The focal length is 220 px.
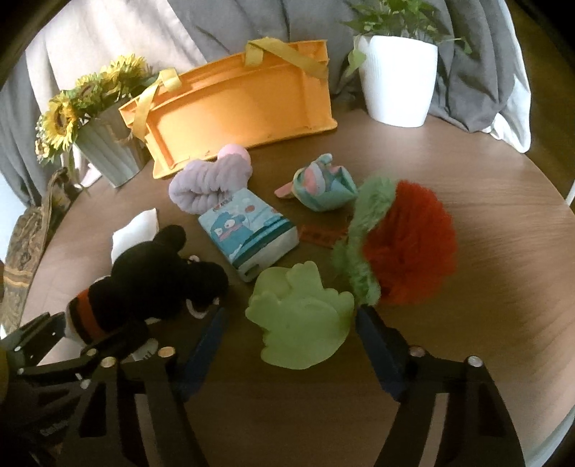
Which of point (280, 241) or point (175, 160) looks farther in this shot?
point (175, 160)

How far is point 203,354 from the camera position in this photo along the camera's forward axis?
0.261ft

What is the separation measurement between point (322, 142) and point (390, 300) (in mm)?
242

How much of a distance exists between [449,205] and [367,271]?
5.65 inches

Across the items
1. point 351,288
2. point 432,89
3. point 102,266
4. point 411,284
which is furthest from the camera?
point 432,89

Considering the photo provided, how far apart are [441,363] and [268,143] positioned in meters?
0.310

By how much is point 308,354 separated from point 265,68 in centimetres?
28.7

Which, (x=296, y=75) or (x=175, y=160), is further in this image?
(x=175, y=160)

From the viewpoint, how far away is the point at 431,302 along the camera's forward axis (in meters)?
0.125

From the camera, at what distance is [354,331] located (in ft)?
0.412

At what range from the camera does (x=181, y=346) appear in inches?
2.94

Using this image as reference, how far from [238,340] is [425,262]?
12.2cm

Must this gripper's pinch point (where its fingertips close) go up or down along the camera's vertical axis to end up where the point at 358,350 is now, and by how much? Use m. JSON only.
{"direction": "down", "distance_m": 0.025}

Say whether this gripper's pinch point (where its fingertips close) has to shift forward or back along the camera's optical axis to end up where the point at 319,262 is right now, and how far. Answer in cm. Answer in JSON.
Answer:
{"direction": "forward", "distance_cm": 3.2}

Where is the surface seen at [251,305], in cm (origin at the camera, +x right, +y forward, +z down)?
(-1.9, 10.3, 2.8)

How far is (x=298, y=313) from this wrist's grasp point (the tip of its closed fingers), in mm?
25

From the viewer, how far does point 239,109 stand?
0.245 metres

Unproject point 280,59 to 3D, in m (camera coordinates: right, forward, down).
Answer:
(-0.012, 0.190, -0.219)

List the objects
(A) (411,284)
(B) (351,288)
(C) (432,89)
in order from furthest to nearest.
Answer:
(C) (432,89), (B) (351,288), (A) (411,284)

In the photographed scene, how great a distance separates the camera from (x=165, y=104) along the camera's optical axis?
0.206 metres

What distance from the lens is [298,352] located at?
0.104 meters

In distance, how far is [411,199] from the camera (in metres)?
0.102

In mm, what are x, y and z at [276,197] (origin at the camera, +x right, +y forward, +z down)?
(-14, 215, -50)

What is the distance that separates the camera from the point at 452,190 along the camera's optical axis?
0.186 m

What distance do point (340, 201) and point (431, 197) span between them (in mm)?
75

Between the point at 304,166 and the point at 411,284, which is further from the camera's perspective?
the point at 304,166

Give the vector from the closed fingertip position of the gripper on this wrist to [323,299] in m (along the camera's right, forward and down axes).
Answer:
(0.016, -0.021, -0.010)
